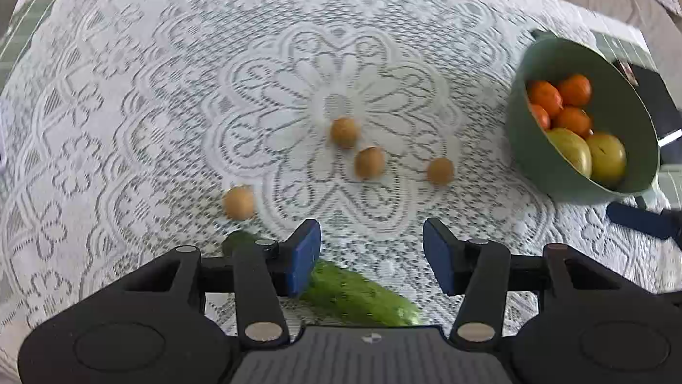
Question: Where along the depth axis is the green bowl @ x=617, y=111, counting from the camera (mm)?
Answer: 369 millimeters.

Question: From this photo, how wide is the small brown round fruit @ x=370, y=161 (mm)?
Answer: 26 millimeters.

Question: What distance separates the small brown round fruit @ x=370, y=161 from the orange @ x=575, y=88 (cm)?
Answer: 25.6 centimeters.

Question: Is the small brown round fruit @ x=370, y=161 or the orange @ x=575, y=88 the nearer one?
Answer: The small brown round fruit.

